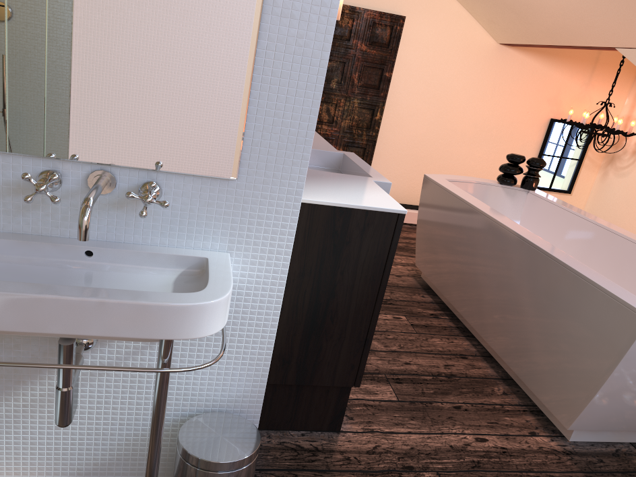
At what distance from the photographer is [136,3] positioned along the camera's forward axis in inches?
49.6

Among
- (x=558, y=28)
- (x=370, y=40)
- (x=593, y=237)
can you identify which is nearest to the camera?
(x=593, y=237)

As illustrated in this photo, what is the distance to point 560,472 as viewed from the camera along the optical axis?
6.97ft

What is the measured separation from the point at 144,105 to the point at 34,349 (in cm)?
70

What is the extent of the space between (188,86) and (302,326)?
2.89 feet

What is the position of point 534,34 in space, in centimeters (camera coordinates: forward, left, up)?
(425, -153, 143)

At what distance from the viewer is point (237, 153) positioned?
140cm

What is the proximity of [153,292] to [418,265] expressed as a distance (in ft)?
9.01

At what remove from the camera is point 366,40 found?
472 centimetres

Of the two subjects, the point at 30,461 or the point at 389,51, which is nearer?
the point at 30,461

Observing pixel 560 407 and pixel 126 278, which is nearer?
pixel 126 278

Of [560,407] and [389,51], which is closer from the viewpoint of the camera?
[560,407]

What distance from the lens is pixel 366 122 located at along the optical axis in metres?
4.92

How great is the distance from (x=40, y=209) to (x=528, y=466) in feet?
5.97

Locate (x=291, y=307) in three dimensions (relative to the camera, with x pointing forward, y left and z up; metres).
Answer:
(1.88, 0.08, -0.22)

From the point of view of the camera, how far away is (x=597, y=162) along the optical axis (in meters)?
5.50

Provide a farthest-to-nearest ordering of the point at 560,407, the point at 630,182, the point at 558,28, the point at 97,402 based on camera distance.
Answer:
the point at 630,182
the point at 558,28
the point at 560,407
the point at 97,402

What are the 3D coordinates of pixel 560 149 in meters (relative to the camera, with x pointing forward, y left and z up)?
(5.38, -2.18, 0.80)

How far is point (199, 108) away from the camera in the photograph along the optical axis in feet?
4.43

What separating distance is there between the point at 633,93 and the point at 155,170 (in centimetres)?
509

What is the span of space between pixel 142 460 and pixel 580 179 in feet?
16.3

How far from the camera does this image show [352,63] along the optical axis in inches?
187

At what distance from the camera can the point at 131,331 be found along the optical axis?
1.17 m
